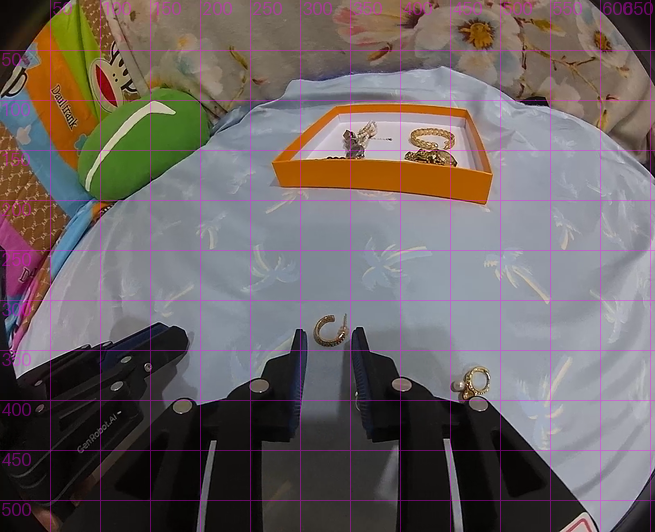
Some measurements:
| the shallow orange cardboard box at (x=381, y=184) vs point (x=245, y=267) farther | the shallow orange cardboard box at (x=381, y=184) |
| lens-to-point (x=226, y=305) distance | 0.16 m |
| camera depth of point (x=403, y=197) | 0.20 m |
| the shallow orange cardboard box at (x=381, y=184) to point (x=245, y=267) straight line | 0.13 m |
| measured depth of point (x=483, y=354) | 0.11 m |
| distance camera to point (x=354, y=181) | 0.22 m |
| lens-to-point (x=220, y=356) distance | 0.14 m |
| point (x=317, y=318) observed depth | 0.14 m |
